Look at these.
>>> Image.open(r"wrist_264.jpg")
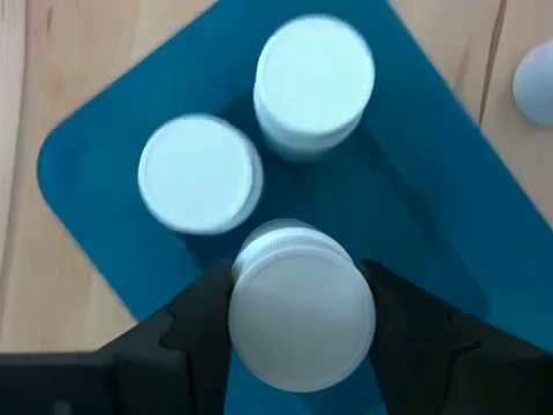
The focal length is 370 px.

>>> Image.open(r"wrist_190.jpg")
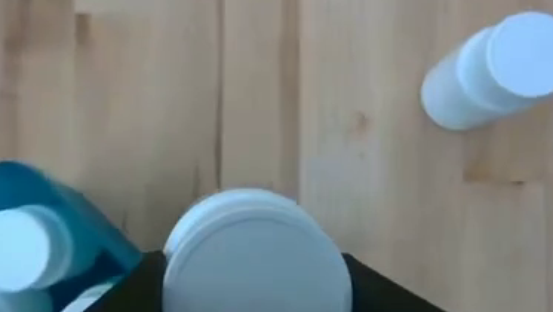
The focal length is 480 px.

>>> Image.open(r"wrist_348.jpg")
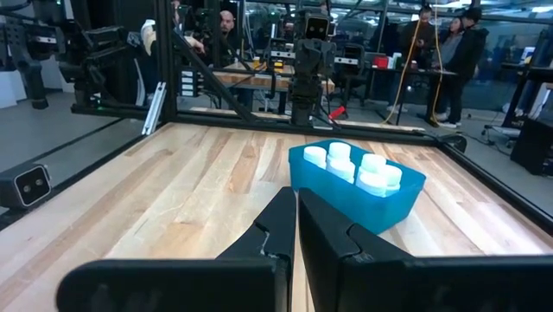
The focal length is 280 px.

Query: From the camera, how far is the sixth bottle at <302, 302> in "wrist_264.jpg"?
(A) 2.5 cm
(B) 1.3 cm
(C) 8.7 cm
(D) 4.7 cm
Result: C
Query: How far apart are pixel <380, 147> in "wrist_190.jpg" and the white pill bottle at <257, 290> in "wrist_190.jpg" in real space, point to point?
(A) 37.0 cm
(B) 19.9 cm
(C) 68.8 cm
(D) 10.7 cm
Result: B
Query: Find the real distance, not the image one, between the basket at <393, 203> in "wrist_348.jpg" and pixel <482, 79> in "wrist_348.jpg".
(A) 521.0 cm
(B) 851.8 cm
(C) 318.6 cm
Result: A
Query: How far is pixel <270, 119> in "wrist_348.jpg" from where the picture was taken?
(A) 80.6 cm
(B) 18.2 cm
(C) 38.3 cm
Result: A
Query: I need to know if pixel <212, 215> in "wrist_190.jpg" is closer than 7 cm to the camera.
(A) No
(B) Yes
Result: A
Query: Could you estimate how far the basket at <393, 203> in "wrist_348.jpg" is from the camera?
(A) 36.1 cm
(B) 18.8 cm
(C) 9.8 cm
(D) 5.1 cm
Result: A
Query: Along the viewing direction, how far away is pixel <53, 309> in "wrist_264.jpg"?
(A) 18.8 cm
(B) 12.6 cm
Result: A
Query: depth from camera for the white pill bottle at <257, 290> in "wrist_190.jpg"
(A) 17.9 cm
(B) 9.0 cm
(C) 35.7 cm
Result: B
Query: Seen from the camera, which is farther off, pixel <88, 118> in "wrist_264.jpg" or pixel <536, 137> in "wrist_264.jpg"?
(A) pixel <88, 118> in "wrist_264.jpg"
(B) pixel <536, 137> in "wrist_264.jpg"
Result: B
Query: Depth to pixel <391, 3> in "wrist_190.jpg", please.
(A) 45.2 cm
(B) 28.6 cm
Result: B
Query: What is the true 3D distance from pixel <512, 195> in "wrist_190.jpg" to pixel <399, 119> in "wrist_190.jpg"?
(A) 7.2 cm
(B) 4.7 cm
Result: A
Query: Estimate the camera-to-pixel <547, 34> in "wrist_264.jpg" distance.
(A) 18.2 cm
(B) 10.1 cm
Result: A
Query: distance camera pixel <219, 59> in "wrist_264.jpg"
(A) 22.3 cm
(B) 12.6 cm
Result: B
